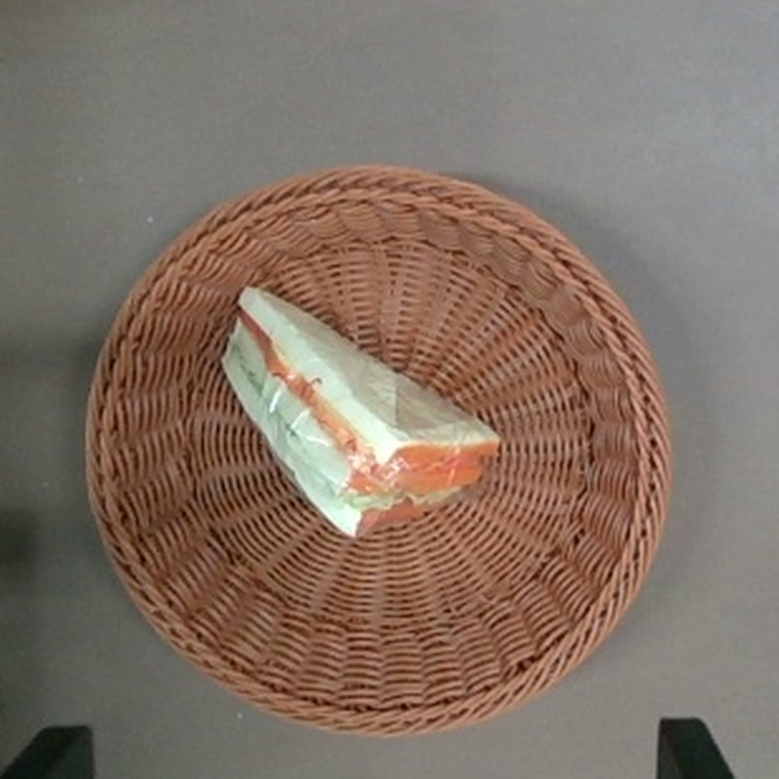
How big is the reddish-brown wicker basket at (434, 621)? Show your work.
Real span ~ 28.8 cm
Edges: (89, 451), (669, 451)
Span in the image = 669 - 89 = 580 px
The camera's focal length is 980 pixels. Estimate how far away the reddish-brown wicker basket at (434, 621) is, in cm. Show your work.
Depth = focal length * real span / span in the image = 980 * 28.8 / 580 = 48.7 cm
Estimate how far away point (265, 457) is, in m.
0.52
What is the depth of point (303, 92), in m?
0.51
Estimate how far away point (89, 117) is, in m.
0.51
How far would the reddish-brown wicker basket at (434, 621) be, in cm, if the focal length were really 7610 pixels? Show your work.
Depth = focal length * real span / span in the image = 7610 * 28.8 / 580 = 377.9 cm
